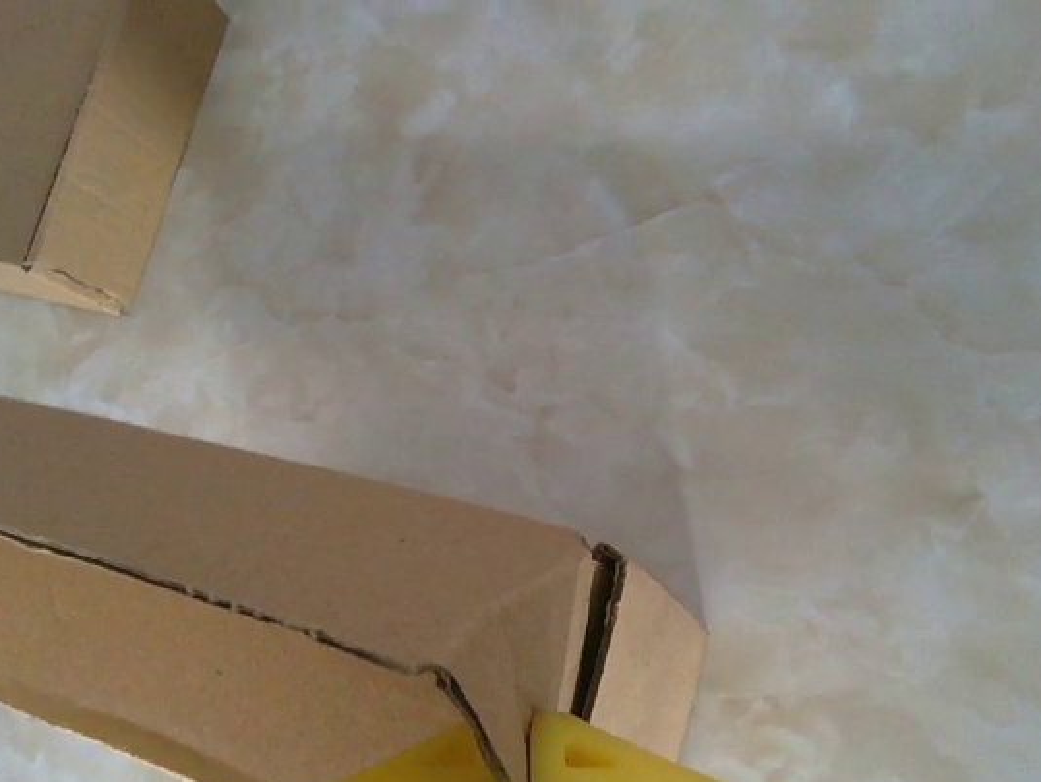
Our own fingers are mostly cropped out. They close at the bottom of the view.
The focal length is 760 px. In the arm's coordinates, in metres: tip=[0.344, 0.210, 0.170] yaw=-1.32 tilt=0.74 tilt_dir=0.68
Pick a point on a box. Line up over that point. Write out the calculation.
Box: at (45, 111)
Where the gripper would land: (692, 683)
Gap right in the image ~ -0.251 m
Gap up in the image ~ 0.233 m
Image right, in the arm's axes = (cos(yaw), sin(yaw)) = (cos(-1.32), sin(-1.32)) = (0.248, -0.969)
Image up, in the arm's axes = (-sin(yaw), cos(yaw)) = (0.969, 0.248)
Move = gap right * image right + gap up * image up = -0.251 * (0.248, -0.969) + 0.233 * (0.969, 0.248) = (0.164, 0.301) m
Target = tip + move = (0.344, 0.210) + (0.164, 0.301) = (0.508, 0.511) m
Distance to move = sqrt(0.164**2 + 0.301**2) = 0.343 m
Already lined up (within 0.02 m)? 0.343 >= 0.02, so no
